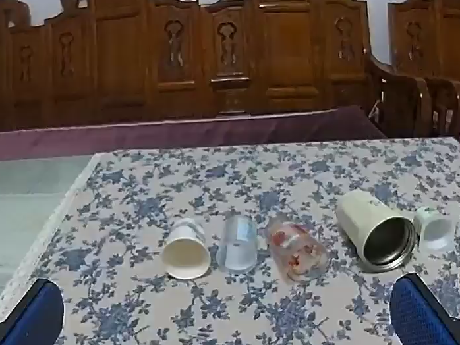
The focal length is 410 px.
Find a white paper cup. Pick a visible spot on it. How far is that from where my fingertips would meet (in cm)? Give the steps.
Where the fingertips would meet: at (225, 271), depth ≈ 13.1 cm
White paper cup: at (185, 254), depth ≈ 57.3 cm
Ahead = object depth − fingertip depth = 57.3 − 13.1 = 44.2 cm
Right of the fingertips ≈ -5.9 cm
Down from the fingertips ≈ 9.3 cm
Distance = √(ahead² + right² + down²) = √(44.2² + (-5.9)² + 9.3²) = 45.6 cm
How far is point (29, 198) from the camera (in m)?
0.84
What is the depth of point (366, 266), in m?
0.57
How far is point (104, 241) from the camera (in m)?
0.67
